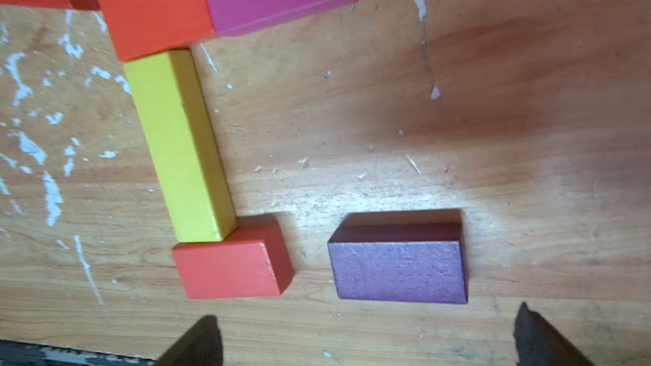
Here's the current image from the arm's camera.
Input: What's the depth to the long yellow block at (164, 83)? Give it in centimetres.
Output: 16 centimetres, roughly.
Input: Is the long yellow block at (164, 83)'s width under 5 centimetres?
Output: Yes
